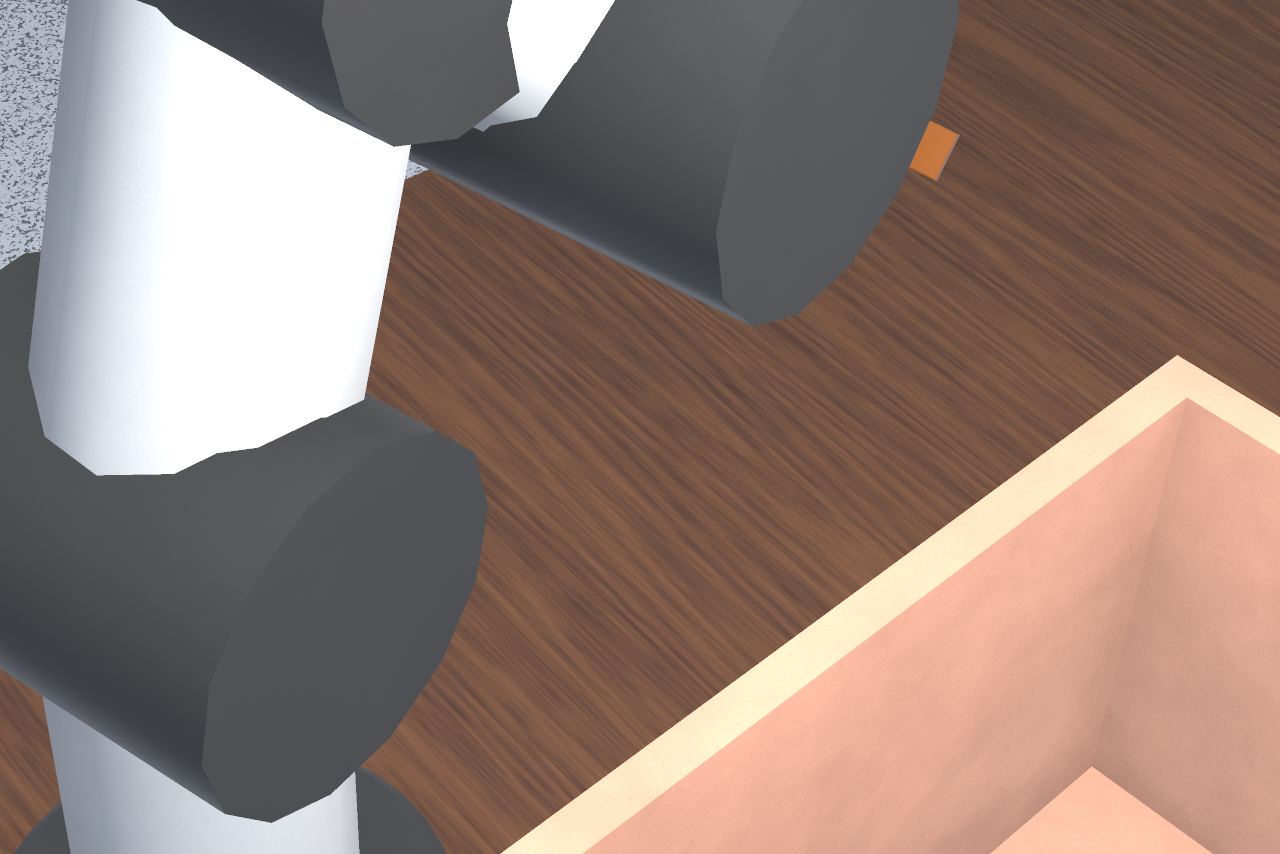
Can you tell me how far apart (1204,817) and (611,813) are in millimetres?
280

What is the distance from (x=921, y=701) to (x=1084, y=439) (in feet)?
0.289

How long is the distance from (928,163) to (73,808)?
1.071 ft

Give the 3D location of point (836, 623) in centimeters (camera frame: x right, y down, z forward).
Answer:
(5.1, 5.1, 65.4)

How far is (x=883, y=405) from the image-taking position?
3.190 feet

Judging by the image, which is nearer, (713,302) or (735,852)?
(713,302)

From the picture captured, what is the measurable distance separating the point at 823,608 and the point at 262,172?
39.6 cm

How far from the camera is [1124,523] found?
74.2 cm

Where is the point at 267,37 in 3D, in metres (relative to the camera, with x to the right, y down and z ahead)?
(-0.076, -0.079, 0.508)

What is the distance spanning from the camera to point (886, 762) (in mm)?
704

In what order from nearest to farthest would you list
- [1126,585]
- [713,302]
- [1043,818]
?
[713,302] → [1126,585] → [1043,818]

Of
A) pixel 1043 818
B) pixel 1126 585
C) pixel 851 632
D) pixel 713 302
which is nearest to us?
pixel 713 302

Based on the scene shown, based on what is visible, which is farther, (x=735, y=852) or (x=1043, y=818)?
(x=1043, y=818)

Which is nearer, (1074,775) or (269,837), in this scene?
(269,837)

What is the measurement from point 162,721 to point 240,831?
0.284 ft

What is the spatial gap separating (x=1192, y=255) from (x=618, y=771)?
0.521 meters

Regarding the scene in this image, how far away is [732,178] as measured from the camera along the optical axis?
551mm

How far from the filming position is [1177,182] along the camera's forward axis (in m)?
1.088

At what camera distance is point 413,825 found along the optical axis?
0.768 m

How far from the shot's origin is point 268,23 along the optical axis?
19.82 inches

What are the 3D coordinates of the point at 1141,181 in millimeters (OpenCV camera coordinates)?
(218, -107, 1087)

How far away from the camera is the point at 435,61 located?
0.531 metres

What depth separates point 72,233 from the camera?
0.564 meters
